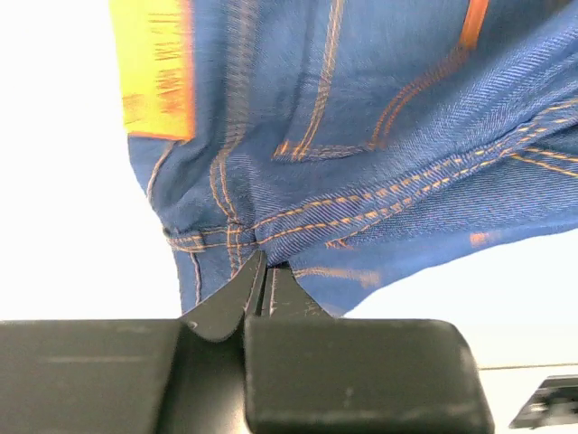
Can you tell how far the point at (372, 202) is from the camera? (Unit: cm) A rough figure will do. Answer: 16
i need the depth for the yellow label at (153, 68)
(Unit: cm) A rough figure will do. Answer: 18
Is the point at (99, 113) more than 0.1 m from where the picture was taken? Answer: yes
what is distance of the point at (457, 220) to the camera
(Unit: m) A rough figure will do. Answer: 0.18
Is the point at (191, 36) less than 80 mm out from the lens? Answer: no
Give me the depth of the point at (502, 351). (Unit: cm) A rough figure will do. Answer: 39
